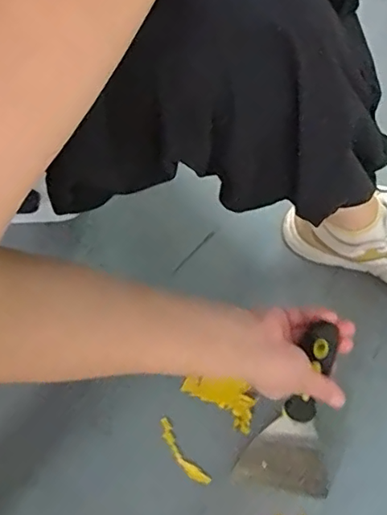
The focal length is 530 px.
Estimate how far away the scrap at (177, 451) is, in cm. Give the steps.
Opposite edges: (160, 420), (206, 485)
True size ≈ 8.4 cm
Size in pixels = √((206 - 160)² + (485 - 420)²) = 80 px
Depth = focal length · true size / size in pixels = 530 · 8.4 / 80 = 55.6 cm
